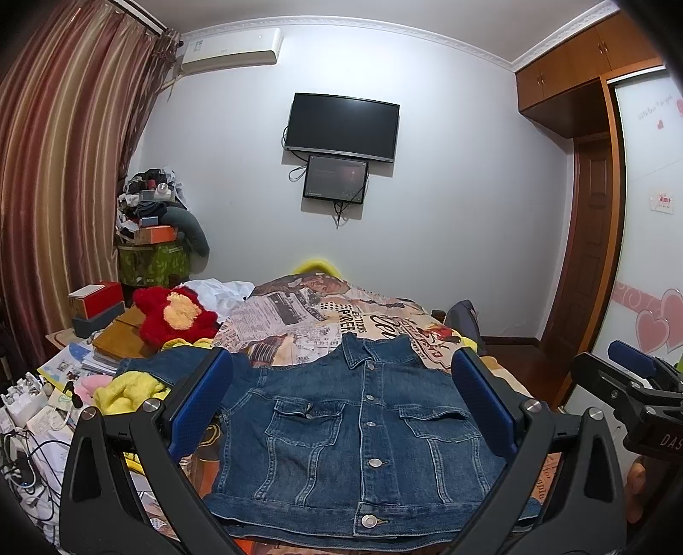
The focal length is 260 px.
Estimate how far from the lens the smaller screen is. Measure in centimetres.
Answer:
163cm, roughly.
At which pixel can you see the red plush toy, and how far away, in centimetres?
Answer:
(175,315), 66cm
Find a dark television. Give the pixel, then the depth in centimetres.
Answer:
(343,121), 155cm
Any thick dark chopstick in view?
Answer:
No
Where in the image can you see the bed?
Answer:
(298,315)
